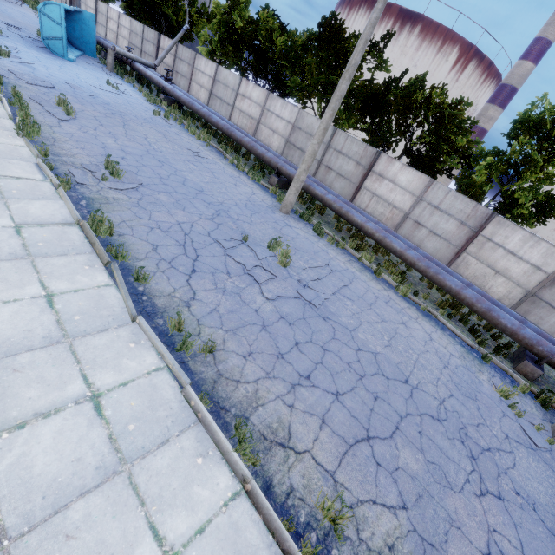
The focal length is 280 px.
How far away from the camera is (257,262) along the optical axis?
7.80 metres

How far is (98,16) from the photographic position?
99.9 feet

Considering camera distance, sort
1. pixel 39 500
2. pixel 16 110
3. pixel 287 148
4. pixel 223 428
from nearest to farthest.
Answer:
pixel 39 500, pixel 223 428, pixel 16 110, pixel 287 148

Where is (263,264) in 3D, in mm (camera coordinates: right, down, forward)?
(-400, -352, 7762)

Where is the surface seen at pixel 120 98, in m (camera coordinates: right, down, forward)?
(-9.15, -10.47, 16.22)

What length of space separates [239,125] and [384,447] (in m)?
20.7

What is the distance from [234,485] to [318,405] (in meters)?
1.96

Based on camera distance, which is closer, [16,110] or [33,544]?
[33,544]

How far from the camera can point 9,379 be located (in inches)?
132

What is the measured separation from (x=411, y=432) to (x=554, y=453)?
4426 mm

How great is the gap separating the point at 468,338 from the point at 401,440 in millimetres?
6566

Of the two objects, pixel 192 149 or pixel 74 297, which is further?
pixel 192 149

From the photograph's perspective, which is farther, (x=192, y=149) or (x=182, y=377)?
(x=192, y=149)

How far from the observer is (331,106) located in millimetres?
9945

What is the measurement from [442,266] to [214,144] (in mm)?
13612

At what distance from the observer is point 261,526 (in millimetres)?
3246

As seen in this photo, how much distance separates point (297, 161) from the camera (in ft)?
55.8

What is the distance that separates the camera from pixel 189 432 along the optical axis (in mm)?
3725

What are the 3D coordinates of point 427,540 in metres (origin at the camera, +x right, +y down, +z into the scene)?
(2.09, 3.68, 3.88)

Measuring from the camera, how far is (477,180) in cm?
1451

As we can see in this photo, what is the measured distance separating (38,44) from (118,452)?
2707cm

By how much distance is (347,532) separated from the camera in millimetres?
3566

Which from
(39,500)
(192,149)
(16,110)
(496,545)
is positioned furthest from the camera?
(192,149)
